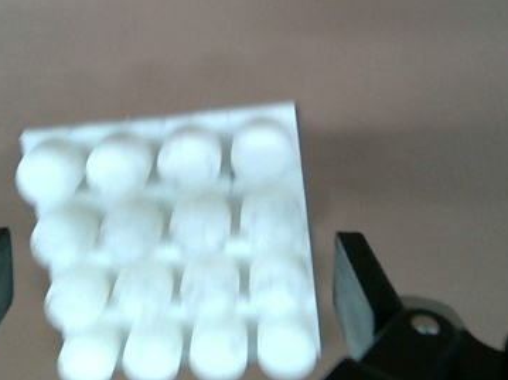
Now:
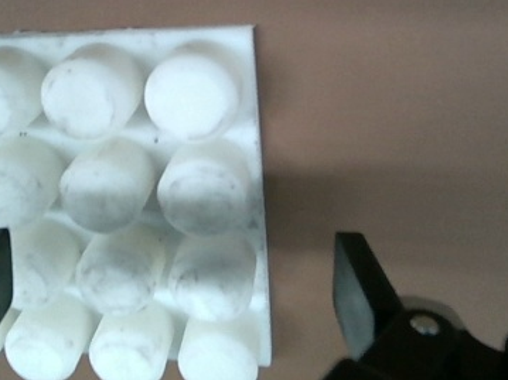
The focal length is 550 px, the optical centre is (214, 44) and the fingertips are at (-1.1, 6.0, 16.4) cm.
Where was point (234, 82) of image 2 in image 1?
[289, 142]
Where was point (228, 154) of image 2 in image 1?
[286, 194]
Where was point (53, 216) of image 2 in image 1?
[161, 251]
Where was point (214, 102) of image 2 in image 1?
[278, 157]
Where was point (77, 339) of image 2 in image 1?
[179, 347]
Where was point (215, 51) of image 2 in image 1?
[273, 122]
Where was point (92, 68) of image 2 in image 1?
[195, 141]
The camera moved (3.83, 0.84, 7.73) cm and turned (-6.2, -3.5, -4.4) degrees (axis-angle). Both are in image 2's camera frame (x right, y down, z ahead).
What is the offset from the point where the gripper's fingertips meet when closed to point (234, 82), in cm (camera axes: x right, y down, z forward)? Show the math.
In image 1: (289, 142)
Lens distortion: small
With the camera's turn undone = (289, 142) rotated by (6.2, 3.5, 4.4) degrees = (317, 89)
Shift in x = 317 - 234 = 83 px
Pixels from centre = 317 - 214 = 103 px
Depth = (focal length * move right - pixels from centre * move ahead) / shift = (550 * 3.83 - 103 * 7.73) / 83 = (2106.5 - 796.19) / 83 = 1310.31 / 83 = 15.8 cm
Right of the camera = (x - centre x) * depth / focal length = (234 - 214) * 15.8 / 550 = 0.6 cm
Down from the camera = (y - centre y) * depth / focal length = (82 - 44) * 15.8 / 550 = 1.1 cm
From the fingertips = (right, down, depth) - fingertips = (0.6, 1.1, 15.8) - (-1.1, 6.0, 16.4) = (1.7, -4.9, -0.6) cm
Would closing now pinch that exact spot? no
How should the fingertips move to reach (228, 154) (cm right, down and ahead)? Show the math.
In image 1: (286, 194)
Lens distortion: small
With the camera's turn undone = (286, 194) rotated by (6.2, 3.5, 4.4) degrees = (309, 139)
Shift in x = 309 - 228 = 81 px
Pixels from centre = 309 - 214 = 95 px
Depth = (focal length * move right - pixels from centre * move ahead) / shift = (550 * 3.83 - 95 * 7.73) / 81 = (2106.5 - 734.35) / 81 = 1372.15 / 81 = 16.9 cm
Right of the camera = (x - centre x) * depth / focal length = (228 - 214) * 16.9 / 550 = 0.4 cm
Down from the camera = (y - centre y) * depth / focal length = (154 - 44) * 16.9 / 550 = 3.4 cm
From the fingertips = (right, down, depth) - fingertips = (0.4, 3.4, 16.9) - (-1.1, 6.0, 16.4) = (1.5, -2.6, 0.5) cm
Would closing now pinch that exact spot? no
